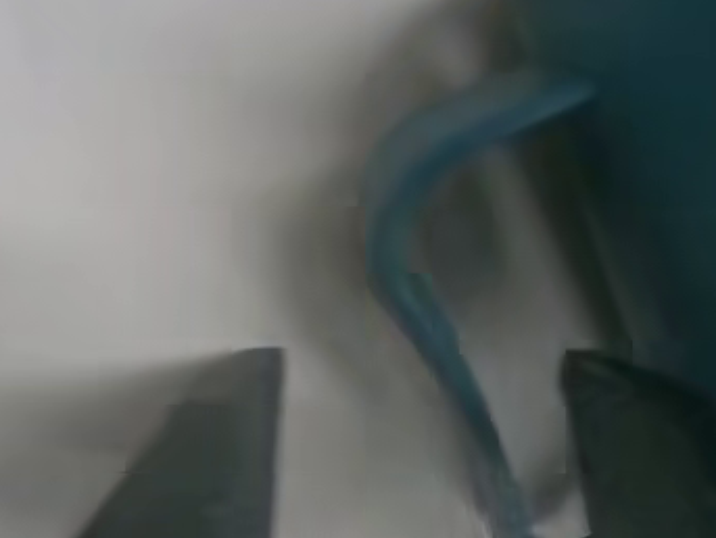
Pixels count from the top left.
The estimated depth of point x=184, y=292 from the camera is 100 mm.
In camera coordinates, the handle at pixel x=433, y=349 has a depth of 97 mm.
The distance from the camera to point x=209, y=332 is 102 mm.
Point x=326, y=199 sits 106 mm from the camera.
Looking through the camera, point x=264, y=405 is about 94 mm away.
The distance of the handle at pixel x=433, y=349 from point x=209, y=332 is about 28 mm.
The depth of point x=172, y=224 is 98 mm.
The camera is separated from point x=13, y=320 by 93 mm.
